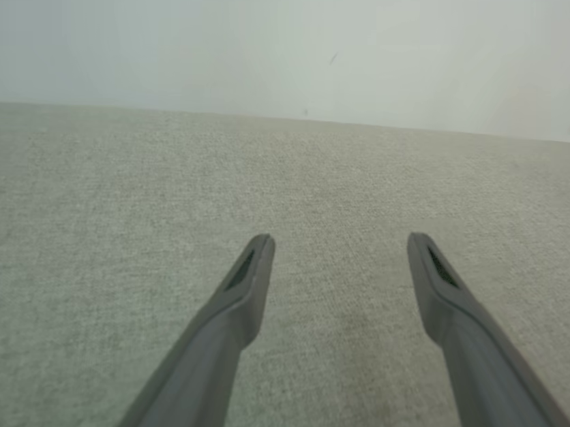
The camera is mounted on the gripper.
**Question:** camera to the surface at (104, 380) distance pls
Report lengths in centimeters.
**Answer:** Approx. 10.1 cm

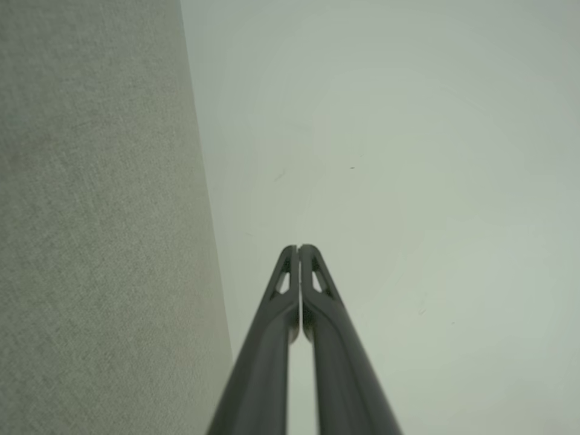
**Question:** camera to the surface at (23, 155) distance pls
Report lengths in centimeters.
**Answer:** Approx. 11.9 cm

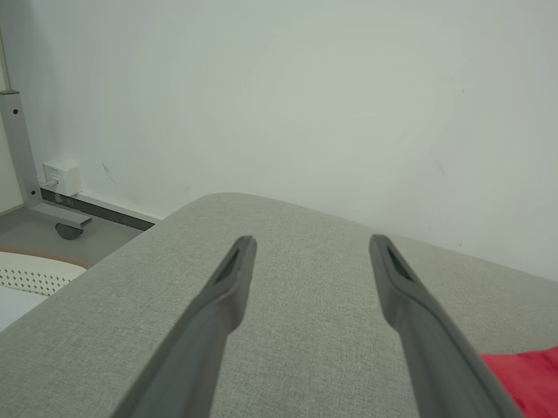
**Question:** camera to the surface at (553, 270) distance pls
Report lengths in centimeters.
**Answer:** Approx. 55.6 cm

